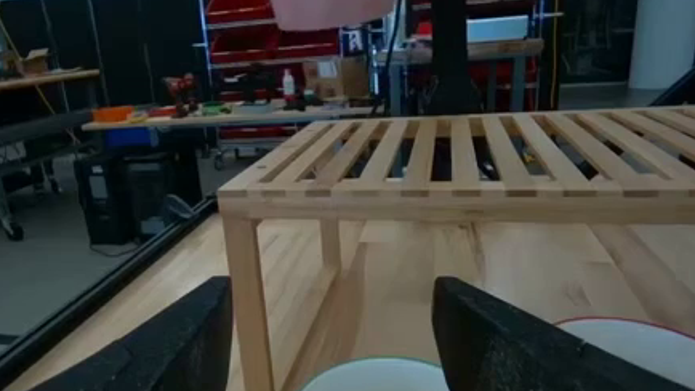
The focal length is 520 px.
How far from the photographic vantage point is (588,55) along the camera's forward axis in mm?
4704

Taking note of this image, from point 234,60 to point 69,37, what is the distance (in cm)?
181.3

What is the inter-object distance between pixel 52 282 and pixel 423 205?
339.9 centimetres

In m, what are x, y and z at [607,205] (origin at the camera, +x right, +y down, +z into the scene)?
(0.128, 0.005, 0.270)

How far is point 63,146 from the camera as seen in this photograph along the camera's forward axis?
4.459 m

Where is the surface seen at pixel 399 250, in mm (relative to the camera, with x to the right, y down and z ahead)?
(59, 65, 617)

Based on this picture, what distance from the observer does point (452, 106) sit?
693 millimetres

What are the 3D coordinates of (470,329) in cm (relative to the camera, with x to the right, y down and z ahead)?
(2.1, 2.3, 9.2)

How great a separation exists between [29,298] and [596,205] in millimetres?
3325

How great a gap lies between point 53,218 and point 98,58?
1609 millimetres

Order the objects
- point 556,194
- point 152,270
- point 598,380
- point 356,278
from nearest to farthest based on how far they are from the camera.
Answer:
point 598,380
point 556,194
point 356,278
point 152,270

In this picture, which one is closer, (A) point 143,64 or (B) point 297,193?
(B) point 297,193

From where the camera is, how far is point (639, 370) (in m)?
0.069

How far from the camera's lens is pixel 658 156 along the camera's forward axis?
31.0 centimetres

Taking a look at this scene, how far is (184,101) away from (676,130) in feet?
12.530

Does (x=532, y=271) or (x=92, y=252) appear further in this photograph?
(x=92, y=252)

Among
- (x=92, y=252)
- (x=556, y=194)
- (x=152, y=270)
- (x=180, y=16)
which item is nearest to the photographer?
(x=556, y=194)

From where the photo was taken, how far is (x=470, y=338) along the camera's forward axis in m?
0.092

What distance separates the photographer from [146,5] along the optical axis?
4.595 meters

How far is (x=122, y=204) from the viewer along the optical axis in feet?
12.315

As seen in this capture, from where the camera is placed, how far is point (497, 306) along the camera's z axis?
0.092 m

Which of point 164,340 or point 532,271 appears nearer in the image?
point 164,340

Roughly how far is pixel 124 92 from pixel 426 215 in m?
5.160
